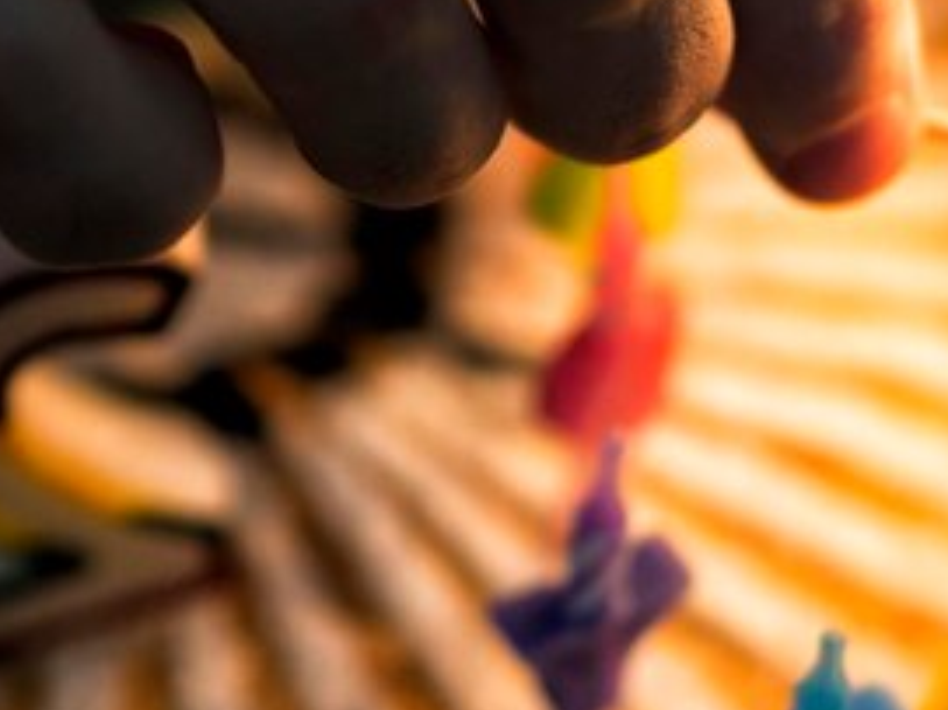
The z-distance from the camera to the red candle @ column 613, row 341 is 421 millimeters.
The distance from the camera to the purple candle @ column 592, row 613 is 381 millimeters.
